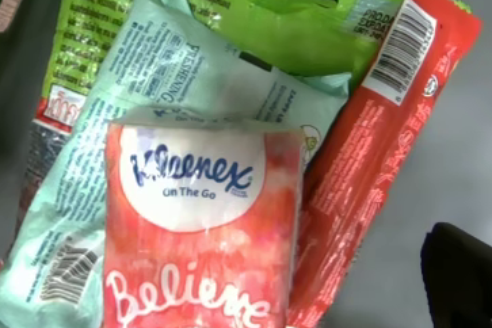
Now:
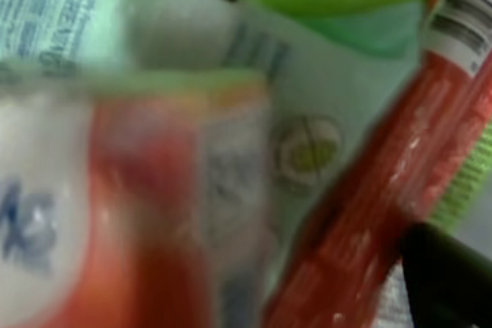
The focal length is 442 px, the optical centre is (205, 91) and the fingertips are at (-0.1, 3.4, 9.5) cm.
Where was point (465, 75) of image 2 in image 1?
[393, 103]
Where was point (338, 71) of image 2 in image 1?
[315, 103]
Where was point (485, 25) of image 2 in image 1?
[402, 75]
